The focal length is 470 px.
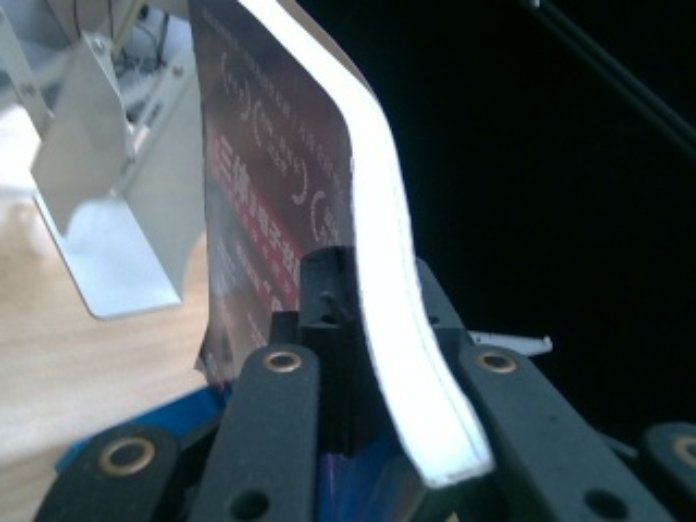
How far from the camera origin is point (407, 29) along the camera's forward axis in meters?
1.384

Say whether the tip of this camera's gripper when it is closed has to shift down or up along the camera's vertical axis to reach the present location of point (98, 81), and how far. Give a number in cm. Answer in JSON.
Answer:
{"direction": "up", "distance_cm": 12.9}

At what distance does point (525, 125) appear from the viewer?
3.956ft

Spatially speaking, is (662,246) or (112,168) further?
(662,246)

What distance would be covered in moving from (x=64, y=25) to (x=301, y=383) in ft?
6.932

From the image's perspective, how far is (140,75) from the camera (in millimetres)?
1834

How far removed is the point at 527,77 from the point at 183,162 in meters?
1.043

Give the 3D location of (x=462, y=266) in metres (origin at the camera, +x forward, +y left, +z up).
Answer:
(1.306, -0.305, -0.015)

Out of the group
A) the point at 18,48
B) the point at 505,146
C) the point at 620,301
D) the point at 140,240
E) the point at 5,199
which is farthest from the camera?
the point at 505,146

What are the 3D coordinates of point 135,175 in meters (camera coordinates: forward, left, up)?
(0.441, 0.206, 0.083)

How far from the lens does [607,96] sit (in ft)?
3.581

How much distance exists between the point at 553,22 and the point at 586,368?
80.9 cm

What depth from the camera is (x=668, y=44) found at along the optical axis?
102.1 centimetres

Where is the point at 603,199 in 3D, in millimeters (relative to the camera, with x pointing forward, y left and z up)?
(1119, -578, 141)

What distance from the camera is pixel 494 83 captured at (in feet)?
4.073

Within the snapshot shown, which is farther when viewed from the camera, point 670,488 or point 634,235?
point 634,235

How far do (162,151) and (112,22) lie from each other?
146.7 centimetres

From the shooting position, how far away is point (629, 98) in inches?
41.59

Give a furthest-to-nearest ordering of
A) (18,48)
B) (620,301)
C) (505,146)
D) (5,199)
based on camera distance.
1. (505,146)
2. (620,301)
3. (5,199)
4. (18,48)

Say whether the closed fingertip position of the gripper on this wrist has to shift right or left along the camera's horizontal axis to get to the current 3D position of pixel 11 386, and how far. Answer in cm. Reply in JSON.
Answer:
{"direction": "left", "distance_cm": 21.4}

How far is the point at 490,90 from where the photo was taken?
1.250 m

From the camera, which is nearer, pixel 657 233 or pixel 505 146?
pixel 657 233

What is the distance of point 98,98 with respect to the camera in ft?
1.007

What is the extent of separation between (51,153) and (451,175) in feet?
3.623

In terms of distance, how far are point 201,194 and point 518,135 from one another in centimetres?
102.0

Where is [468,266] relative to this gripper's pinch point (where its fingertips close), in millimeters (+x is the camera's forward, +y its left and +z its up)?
(1182, -320, -7)

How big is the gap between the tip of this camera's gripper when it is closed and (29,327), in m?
0.302
